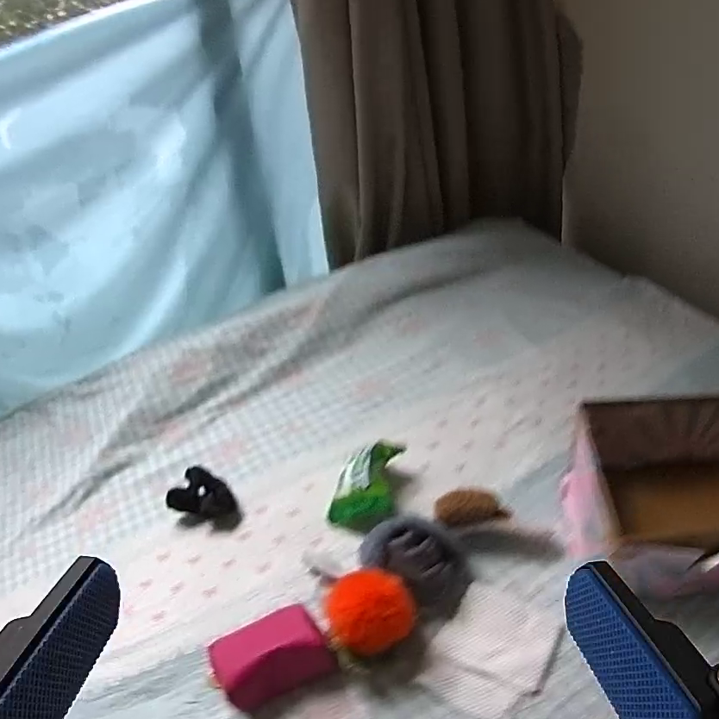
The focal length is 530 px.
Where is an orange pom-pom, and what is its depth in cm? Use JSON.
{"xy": [371, 612], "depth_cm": 42.3}
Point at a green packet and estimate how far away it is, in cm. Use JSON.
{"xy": [366, 488], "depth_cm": 55.1}
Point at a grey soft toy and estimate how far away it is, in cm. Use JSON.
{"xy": [415, 559], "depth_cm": 46.4}
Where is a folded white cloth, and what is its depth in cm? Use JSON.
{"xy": [504, 647], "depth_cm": 41.6}
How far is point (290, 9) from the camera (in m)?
0.786
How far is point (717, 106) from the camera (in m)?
0.612
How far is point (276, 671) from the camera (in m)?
0.408
